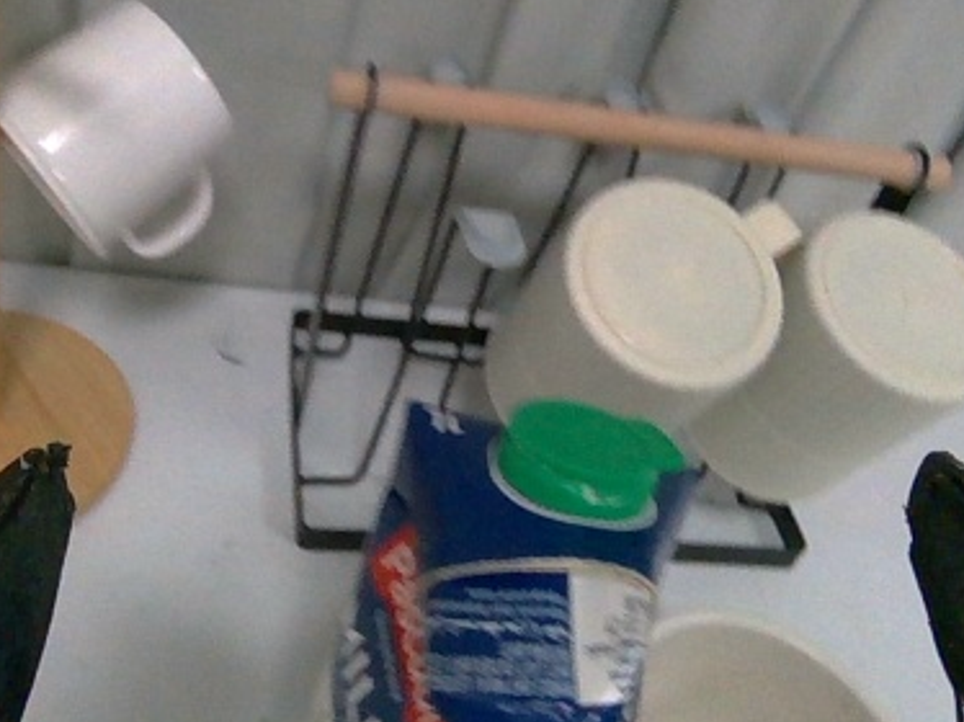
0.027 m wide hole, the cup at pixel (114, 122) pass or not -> No
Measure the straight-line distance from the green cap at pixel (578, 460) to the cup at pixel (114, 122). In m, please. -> 0.208 m
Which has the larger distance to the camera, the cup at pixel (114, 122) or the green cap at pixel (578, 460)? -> The cup
